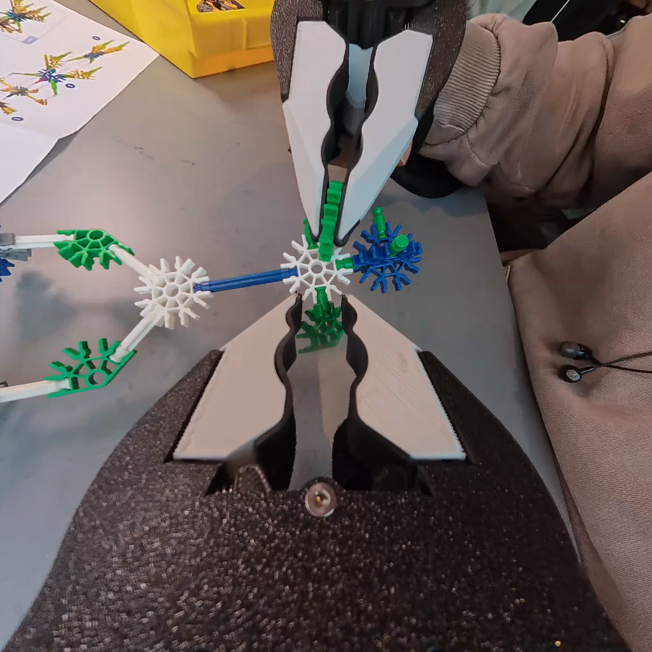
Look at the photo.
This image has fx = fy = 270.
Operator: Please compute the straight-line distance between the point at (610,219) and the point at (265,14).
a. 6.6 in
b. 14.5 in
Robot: b
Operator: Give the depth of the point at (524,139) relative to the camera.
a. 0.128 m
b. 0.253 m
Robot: b
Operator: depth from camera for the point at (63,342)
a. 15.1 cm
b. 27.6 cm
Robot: a
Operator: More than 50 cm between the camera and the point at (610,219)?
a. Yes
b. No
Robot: b
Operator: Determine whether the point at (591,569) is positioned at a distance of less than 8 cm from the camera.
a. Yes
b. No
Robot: b
